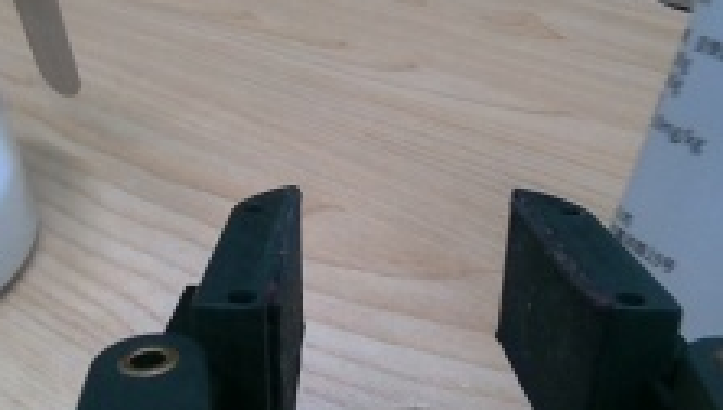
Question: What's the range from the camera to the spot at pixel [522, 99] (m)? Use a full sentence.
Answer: The camera is separated from the spot at pixel [522, 99] by 0.284 m.

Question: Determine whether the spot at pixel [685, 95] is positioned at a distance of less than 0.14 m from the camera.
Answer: yes

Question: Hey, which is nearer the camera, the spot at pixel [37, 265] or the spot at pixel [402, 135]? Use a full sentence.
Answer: Of the spot at pixel [37, 265] and the spot at pixel [402, 135], the shallower in depth is the spot at pixel [37, 265].

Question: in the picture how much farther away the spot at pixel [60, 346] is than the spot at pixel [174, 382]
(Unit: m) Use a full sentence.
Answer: The camera's distance to the spot at pixel [60, 346] is greater than its distance to the spot at pixel [174, 382] by 0.113 m.

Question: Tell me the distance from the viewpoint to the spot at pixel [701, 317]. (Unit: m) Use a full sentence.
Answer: The camera sees the spot at pixel [701, 317] at a depth of 0.109 m.

